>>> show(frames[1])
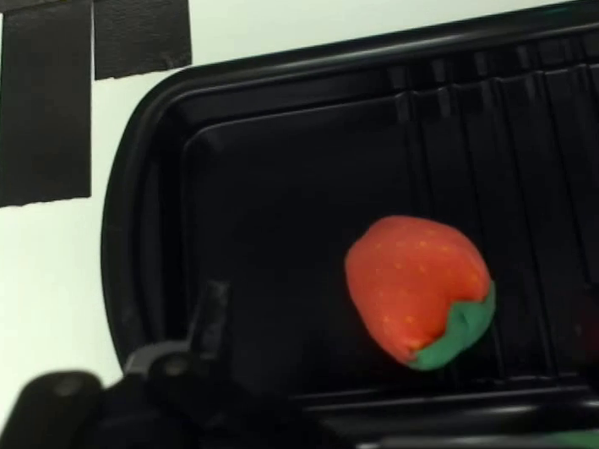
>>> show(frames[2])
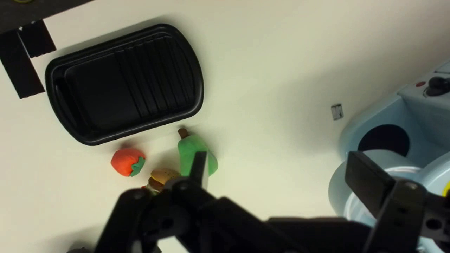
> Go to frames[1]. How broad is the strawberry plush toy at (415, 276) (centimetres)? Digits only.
4.6
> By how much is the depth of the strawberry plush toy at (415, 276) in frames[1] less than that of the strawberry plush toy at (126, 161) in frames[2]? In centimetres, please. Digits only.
23.7
